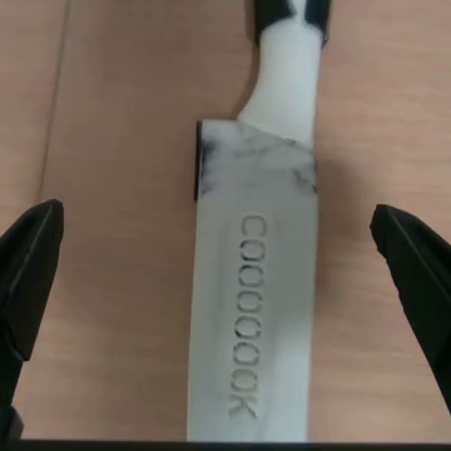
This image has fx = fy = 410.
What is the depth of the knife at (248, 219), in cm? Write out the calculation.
Physical size ~ 4.7 cm
Edge pixels: (196, 217), (317, 223)
Apparent size = sqrt((317 - 196)**2 + (223 - 217)**2) = 121 px
Distance = focal length * physical size / apparent size = 410 * 4.7 / 121 = 15.9 cm
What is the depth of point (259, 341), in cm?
15.1
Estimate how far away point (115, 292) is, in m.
0.167
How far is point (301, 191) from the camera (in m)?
0.160
